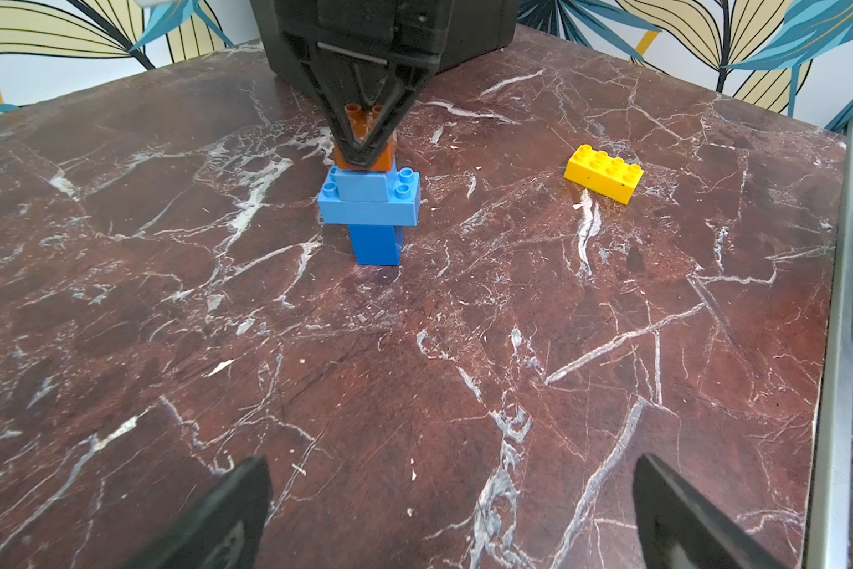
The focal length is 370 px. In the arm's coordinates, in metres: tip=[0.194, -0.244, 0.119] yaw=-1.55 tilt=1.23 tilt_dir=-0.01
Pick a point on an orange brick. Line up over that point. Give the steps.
Orange brick: pixel (387, 158)
Where the gripper would land: (430, 546)
Gap right in the picture ≈ -0.034 m
Gap up in the picture ≈ 0.163 m
Picture right, in the arm's axes = (cos(yaw), sin(yaw)) = (cos(-1.55), sin(-1.55)) = (0.021, -1.000)
Picture up, in the arm's axes = (-sin(yaw), cos(yaw)) = (1.000, 0.021)
Move = gap right × picture right + gap up × picture up = -0.034 × (0.021, -1.000) + 0.163 × (1.000, 0.021) = (0.162, 0.037) m
New position = tip + move = (0.194, -0.244) + (0.162, 0.037) = (0.356, -0.207) m
Distance to move = √(0.162² + 0.037²) = 0.166 m
Lined up before the move (within 0.02 m)? 0.166 ≥ 0.02, so no
